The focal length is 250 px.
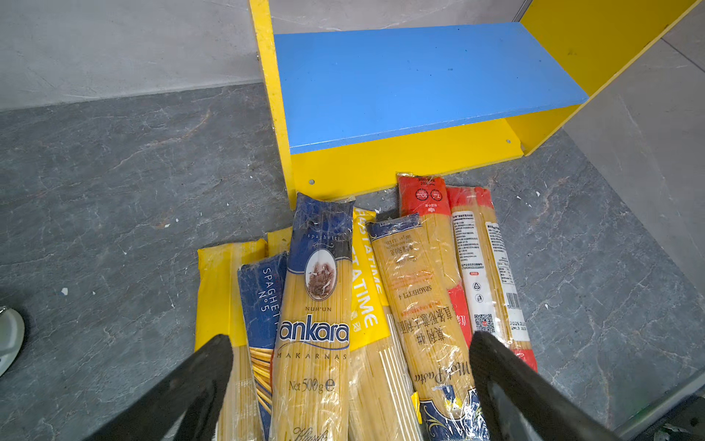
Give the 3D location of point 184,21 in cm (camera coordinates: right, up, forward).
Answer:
(-28.9, 30.0, 42.2)

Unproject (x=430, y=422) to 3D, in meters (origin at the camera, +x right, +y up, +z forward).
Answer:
(0.089, -0.228, 0.282)

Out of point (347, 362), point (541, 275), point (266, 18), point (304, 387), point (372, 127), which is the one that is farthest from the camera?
point (541, 275)

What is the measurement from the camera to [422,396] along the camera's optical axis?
29.1 cm

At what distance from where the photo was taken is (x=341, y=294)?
0.934ft

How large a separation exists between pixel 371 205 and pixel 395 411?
0.27 m

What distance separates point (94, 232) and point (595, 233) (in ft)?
2.74

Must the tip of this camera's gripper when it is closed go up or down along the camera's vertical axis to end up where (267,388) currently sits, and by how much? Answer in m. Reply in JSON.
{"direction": "down", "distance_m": 0.121}

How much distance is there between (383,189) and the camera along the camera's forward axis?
0.45 metres

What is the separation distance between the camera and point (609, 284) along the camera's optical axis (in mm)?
422

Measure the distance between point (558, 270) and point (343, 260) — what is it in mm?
384

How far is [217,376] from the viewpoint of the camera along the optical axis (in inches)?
3.39

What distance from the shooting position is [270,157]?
17.49 inches

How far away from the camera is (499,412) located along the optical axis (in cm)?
8.0

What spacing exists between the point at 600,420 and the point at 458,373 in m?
0.23

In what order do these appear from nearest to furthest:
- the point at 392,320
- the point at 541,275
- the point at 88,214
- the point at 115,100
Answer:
the point at 392,320
the point at 88,214
the point at 541,275
the point at 115,100

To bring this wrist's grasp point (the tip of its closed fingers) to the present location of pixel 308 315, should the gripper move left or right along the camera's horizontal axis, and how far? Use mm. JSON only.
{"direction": "left", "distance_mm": 47}

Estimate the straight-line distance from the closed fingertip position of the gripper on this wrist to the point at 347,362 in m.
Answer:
0.19

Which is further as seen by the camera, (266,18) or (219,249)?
(219,249)

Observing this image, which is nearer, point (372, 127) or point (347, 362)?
point (347, 362)

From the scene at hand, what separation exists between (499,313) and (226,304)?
0.37 m

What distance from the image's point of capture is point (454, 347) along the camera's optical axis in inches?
11.79

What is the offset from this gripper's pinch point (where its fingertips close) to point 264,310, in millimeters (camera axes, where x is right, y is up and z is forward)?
(-100, -57, 188)

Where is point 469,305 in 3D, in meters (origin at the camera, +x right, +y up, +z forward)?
(0.169, -0.131, 0.357)

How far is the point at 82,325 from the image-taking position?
30.3 centimetres

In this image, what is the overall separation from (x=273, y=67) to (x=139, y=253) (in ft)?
1.06

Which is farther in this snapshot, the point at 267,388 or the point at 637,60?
the point at 637,60
